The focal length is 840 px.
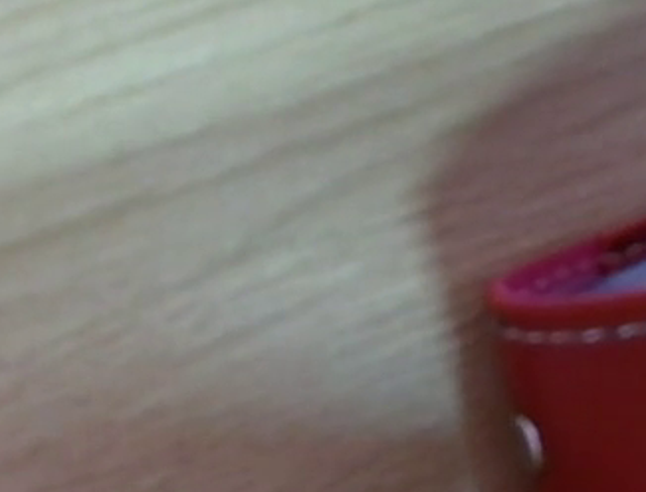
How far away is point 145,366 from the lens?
0.249 feet

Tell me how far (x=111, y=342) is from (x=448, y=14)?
1.81 inches

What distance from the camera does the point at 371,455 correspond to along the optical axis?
0.083 m

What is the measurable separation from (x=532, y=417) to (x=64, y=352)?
0.148 feet

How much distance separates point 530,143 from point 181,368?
4.3cm

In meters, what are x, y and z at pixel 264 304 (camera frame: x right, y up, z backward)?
(-0.006, -0.005, -0.079)

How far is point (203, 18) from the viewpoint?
75 millimetres

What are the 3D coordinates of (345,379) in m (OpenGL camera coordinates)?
(0.002, -0.013, -0.082)

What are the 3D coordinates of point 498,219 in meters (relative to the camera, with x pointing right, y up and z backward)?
(0.018, 0.003, -0.086)

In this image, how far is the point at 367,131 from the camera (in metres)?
0.081

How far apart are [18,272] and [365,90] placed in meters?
0.037

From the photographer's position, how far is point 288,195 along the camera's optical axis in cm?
7.9

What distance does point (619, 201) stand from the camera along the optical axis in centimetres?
9.0

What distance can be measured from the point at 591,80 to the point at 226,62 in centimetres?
4.0

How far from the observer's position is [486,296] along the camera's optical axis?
0.281ft

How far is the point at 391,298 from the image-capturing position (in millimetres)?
83

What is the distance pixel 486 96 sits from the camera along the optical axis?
0.276 ft
